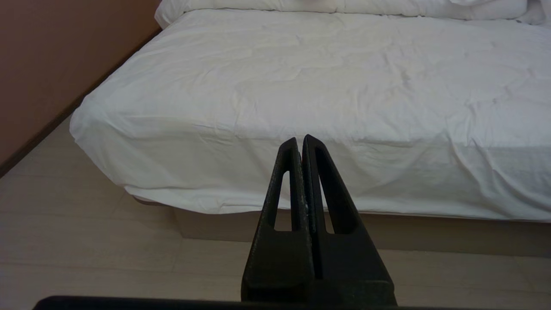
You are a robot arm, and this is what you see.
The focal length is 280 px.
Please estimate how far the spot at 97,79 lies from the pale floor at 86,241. 49.0 inches
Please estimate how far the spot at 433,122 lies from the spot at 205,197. 23.3 inches
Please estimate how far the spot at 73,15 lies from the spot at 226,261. 65.6 inches
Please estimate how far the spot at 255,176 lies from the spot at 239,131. 5.2 inches
